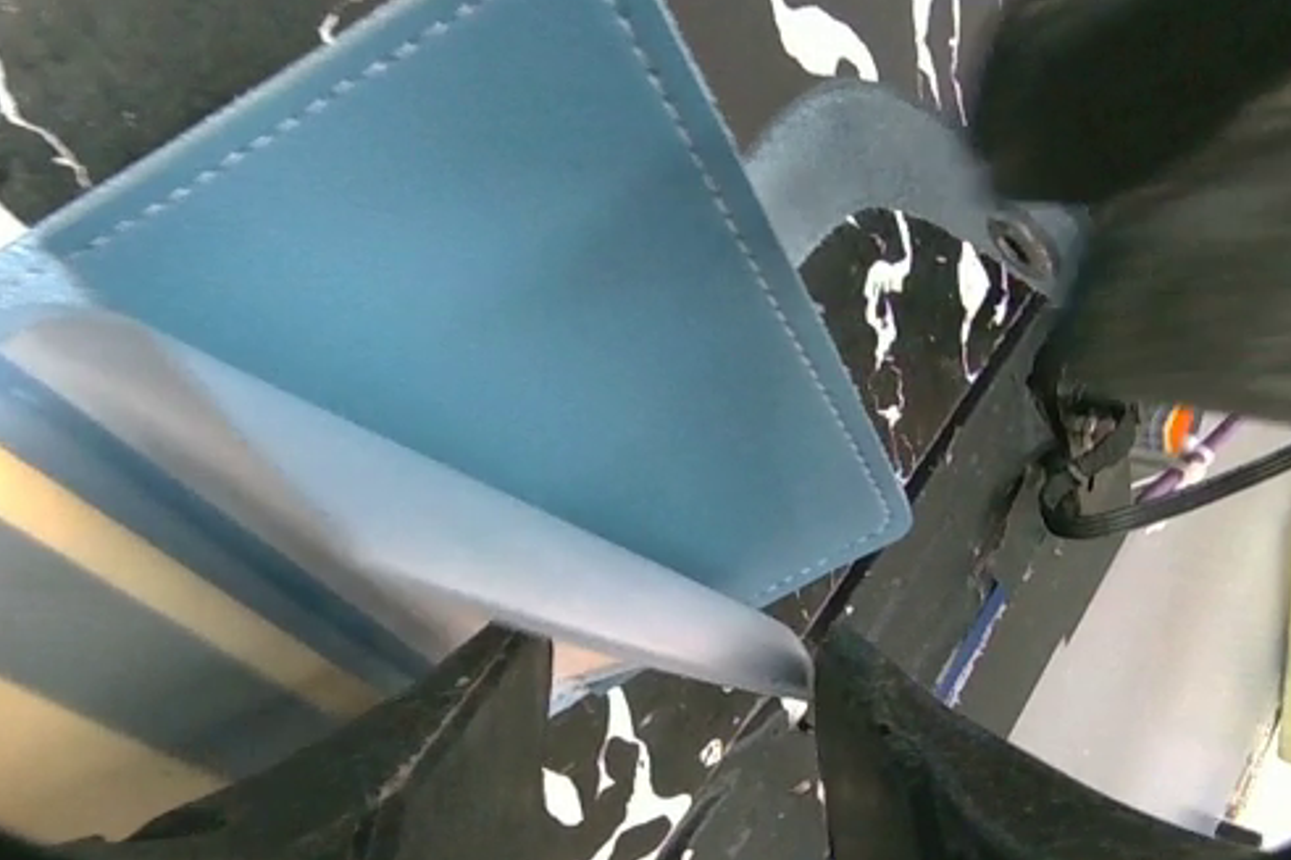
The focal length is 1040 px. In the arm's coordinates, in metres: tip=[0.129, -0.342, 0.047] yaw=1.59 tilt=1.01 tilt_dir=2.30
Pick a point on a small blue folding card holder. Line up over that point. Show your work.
Small blue folding card holder: at (479, 230)
Spot straight below the gripper: (678, 643)
Offset right in the picture ≈ -0.038 m
Offset up in the picture ≈ 0.058 m
Picture right, in the arm's axes = (cos(yaw), sin(yaw)) = (cos(1.59), sin(1.59)) = (-0.019, 1.000)
Picture up, in the arm's axes = (-sin(yaw), cos(yaw)) = (-1.000, -0.019)
Move = offset right · picture right + offset up · picture up = -0.038 · (-0.019, 1.000) + 0.058 · (-1.000, -0.019) = (-0.057, -0.039) m
Target = tip + move = (0.129, -0.342) + (-0.057, -0.039) = (0.072, -0.381) m
Distance to move = √((-0.057)² + (-0.039)²) = 0.069 m
Already lined up (within 0.02 m)? 0.069 ≥ 0.02, so no
